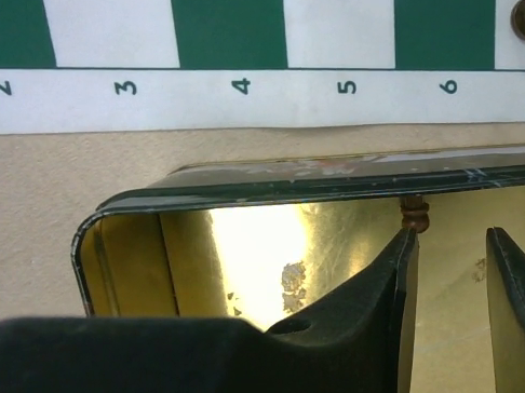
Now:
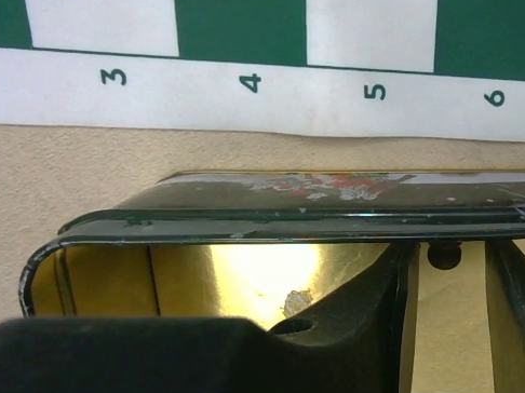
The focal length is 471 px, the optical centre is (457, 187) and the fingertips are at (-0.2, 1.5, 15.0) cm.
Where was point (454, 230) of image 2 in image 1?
[415, 188]
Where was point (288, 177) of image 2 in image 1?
[279, 164]
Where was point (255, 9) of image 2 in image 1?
[242, 24]
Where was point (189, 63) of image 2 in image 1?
[189, 72]
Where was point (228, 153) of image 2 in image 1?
[225, 147]
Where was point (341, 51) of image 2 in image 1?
[316, 54]
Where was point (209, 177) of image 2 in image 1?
[211, 167]
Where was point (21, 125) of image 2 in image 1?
[48, 134]
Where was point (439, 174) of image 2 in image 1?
[406, 154]
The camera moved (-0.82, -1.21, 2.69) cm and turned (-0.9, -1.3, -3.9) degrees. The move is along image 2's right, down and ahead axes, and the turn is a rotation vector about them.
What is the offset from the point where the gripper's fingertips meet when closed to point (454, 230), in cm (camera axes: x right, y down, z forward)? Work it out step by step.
In image 1: (415, 188)
Lens distortion: small
With the camera's turn undone = (415, 188) rotated by (0.9, 1.3, 3.9) degrees = (426, 178)
Disparity in y = 178 - 230 = -52 px
Pixels from centre = 178 - 187 = -9 px
Depth = (focal length · move down - pixels from centre · move ahead) / disparity = (471 · (-1.21) - (-9) · 2.69) / (-52) = (-569.91 - (-24.21)) / (-52) = -545.7 / (-52) = 10.5 cm
Right of the camera = (x - centre x) · depth / focal length = (454 - 457) · 10.5 / 471 = -0.1 cm
Down from the camera = (y - centre y) · depth / focal length = (230 - 187) · 10.5 / 471 = 1.0 cm
Offset = (right, down, depth) - fingertips = (-0.1, 1.0, 10.5) - (-0.2, 1.5, 15.0) = (0.1, -0.5, -4.5) cm
Between the fingers? no
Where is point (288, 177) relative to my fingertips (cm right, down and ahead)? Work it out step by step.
In image 1: (279, 164)
Lens distortion: small
With the camera's turn undone = (279, 164) rotated by (0.9, 1.3, 3.9) degrees = (293, 145)
Disparity in y = 145 - 177 = -32 px
Pixels from centre = 145 - 187 = -42 px
Depth = (focal length · move down - pixels from centre · move ahead) / disparity = (471 · (-1.21) - (-42) · 2.69) / (-32) = (-569.91 - (-112.98)) / (-32) = -456.93 / (-32) = 14.3 cm
Right of the camera = (x - centre x) · depth / focal length = (288 - 457) · 14.3 / 471 = -5.1 cm
Down from the camera = (y - centre y) · depth / focal length = (177 - 187) · 14.3 / 471 = -0.3 cm
Offset = (right, down, depth) - fingertips = (-5.1, -0.3, 14.3) - (-0.2, 1.5, 15.0) = (-4.9, -1.8, -0.7) cm
Between the fingers? maybe
